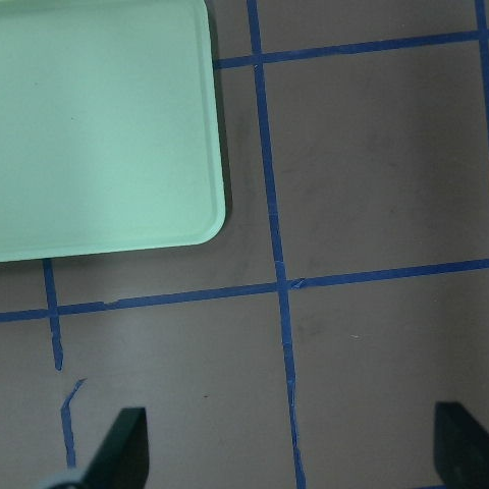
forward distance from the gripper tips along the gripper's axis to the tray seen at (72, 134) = 34.8 centimetres
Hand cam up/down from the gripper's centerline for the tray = up
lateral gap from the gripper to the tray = left by 20.3 centimetres
